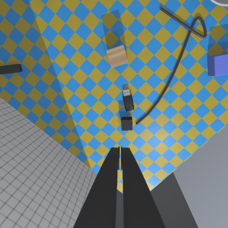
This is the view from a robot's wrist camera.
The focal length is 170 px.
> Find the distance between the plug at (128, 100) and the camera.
32.3 cm.
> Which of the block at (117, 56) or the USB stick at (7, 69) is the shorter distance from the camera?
The block.
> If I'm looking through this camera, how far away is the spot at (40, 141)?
47.2 cm.
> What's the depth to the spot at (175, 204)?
131.8 cm.
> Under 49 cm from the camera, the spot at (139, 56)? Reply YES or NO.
YES.
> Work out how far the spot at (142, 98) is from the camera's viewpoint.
32.8 cm.
